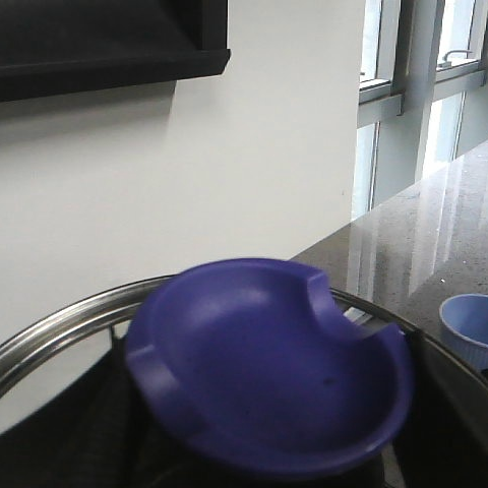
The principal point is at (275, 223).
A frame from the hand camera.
Prompt: Measured from the camera, what are the coordinates of the purple curved lid along x right, y down, z forward? Please use m.
Response: (-0.005, 0.028, 0.100)

